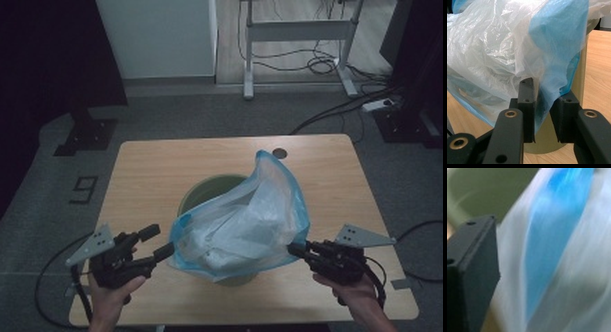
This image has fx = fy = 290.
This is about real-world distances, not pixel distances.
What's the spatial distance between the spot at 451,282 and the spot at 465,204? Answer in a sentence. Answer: In the real scene, the spot at 451,282 and the spot at 465,204 are separated by 19.6cm, point to point.
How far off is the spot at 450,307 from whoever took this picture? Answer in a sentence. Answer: The depth of the spot at 450,307 is 7.7cm.
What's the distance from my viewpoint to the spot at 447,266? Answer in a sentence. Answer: From the lens, the spot at 447,266 is about 7.5cm away.
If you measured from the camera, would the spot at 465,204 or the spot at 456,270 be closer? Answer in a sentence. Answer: Of the spot at 465,204 and the spot at 456,270, the camera is closer to the spot at 456,270.
